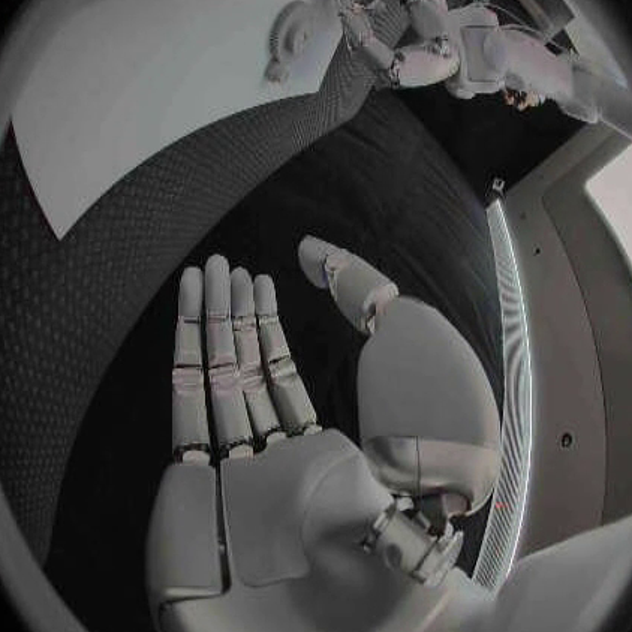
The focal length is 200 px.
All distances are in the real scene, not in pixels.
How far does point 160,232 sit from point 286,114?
0.24 meters

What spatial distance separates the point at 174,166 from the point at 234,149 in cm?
9.5

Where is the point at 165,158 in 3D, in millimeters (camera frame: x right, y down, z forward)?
(-134, -111, 127)

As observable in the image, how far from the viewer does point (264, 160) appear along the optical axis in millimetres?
306

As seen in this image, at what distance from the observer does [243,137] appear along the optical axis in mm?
211

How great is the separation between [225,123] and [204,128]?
0.03 m

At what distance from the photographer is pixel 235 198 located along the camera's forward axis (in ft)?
0.99

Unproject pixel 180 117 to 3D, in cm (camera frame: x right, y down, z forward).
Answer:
(-11.3, -13.1, 11.3)

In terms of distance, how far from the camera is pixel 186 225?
8.61 inches

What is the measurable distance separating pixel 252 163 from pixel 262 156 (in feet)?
0.09

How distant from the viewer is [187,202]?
0.644 feet

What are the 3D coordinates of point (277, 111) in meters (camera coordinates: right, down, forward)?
(-0.058, -0.240, 0.234)

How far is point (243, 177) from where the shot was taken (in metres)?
0.28

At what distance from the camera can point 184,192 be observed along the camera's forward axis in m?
0.18

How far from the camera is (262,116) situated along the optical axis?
0.703ft

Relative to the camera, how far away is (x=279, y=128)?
0.890ft
